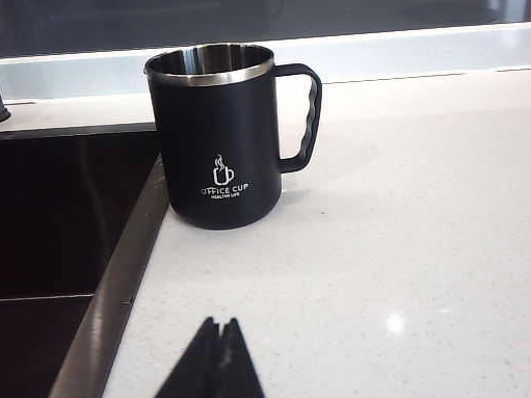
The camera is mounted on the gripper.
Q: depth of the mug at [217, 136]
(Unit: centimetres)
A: 29.0 centimetres
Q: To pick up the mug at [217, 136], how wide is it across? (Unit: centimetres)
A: 11.4 centimetres
